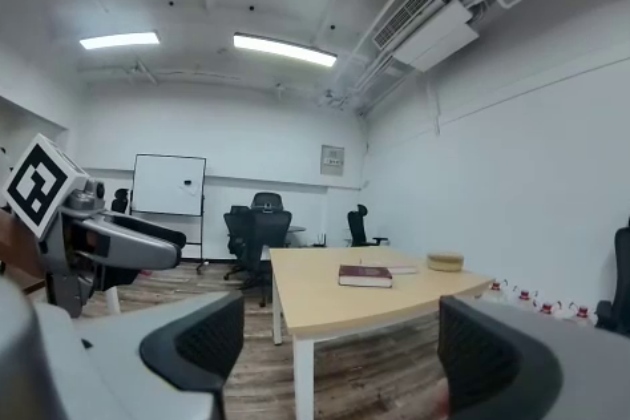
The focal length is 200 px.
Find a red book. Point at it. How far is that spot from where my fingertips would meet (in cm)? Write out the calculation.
Where the fingertips would meet: at (325, 293), depth: about 10.7 cm
Red book: at (362, 277), depth: about 77.4 cm
Forward = object depth - fingertip depth = 77.4 - 10.7 = 66.7 cm
Right of the fingertips: about 10.6 cm
Down from the fingertips: about 26.2 cm
Distance = sqrt(forward^2 + right^2 + down^2) = sqrt(66.7^2 + 10.6^2 + 26.2^2) = 72.4 cm
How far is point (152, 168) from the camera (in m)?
2.394
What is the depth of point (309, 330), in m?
0.470
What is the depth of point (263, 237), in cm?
195.0
